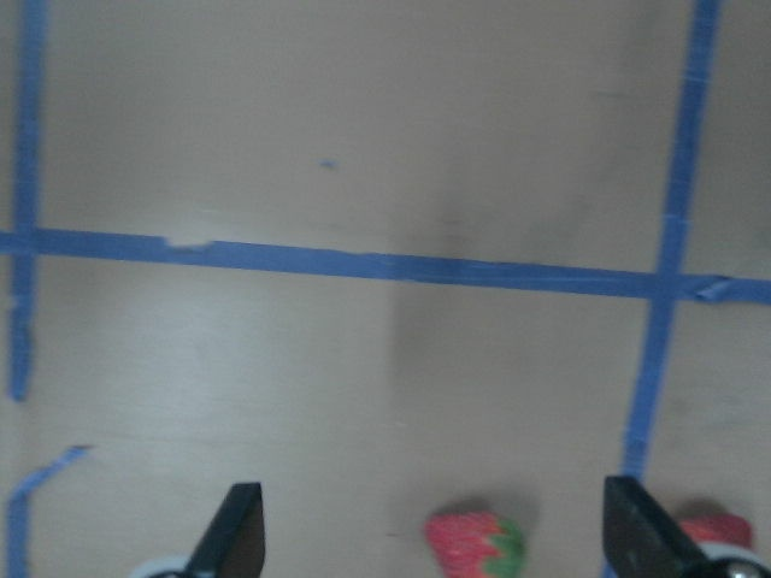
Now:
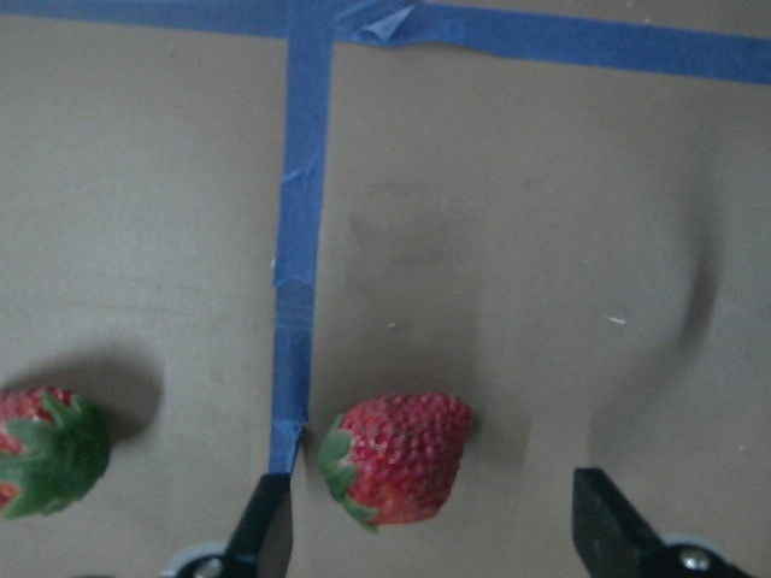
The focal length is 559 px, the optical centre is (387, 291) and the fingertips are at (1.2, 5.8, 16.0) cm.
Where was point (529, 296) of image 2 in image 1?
out of view
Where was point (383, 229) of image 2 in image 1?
[698, 408]
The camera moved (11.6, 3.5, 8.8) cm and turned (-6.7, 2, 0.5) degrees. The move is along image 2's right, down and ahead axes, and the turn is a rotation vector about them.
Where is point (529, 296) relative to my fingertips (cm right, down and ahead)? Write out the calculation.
In image 1: out of view, so can't triangulate
Depth by eye ~ 14.7 cm
Right of the camera = (x - centre x) * depth / focal length = (529 - 387) * 14.7 / 559 = 3.7 cm
Down from the camera = (y - centre y) * depth / focal length = (296 - 291) * 14.7 / 559 = 0.1 cm
From the fingertips = (right, down, depth) - fingertips = (3.7, 0.1, 14.7) - (1.2, 5.8, 16.0) = (2.5, -5.7, -1.3) cm
Between the fingers? no
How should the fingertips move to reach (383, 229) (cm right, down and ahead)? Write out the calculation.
In image 1: (698, 408)
Lens distortion: small
With the camera's turn undone = (698, 408) rotated by (6.7, -2, -0.5) degrees = (669, 337)
Shift in x = 669 - 383 = 286 px
Pixels from centre = 669 - 387 = 282 px
Depth = (focal length * move right - pixels from centre * move ahead) / shift = (559 * 11.6 - 282 * 8.8) / 286 = (6484.4 - 2481.6) / 286 = 4002.8 / 286 = 14.0 cm
Right of the camera = (x - centre x) * depth / focal length = (383 - 387) * 14.0 / 559 = -0.1 cm
Down from the camera = (y - centre y) * depth / focal length = (229 - 291) * 14.0 / 559 = -1.6 cm
From the fingertips = (right, down, depth) - fingertips = (-0.1, -1.6, 14.0) - (1.2, 5.8, 16.0) = (-1.3, -7.4, -2.0) cm
Between the fingers? no
